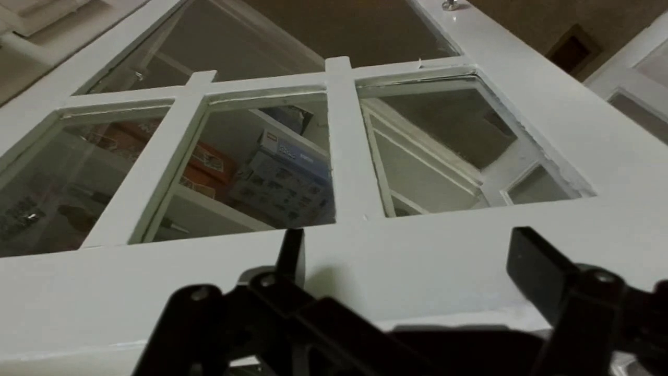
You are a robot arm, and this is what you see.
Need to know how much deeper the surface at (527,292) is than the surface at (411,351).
68 mm
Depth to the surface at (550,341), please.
81 mm
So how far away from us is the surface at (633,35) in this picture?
1046 mm
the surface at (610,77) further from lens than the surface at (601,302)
yes
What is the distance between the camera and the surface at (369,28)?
1016 mm
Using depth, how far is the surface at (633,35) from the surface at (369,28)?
726 mm
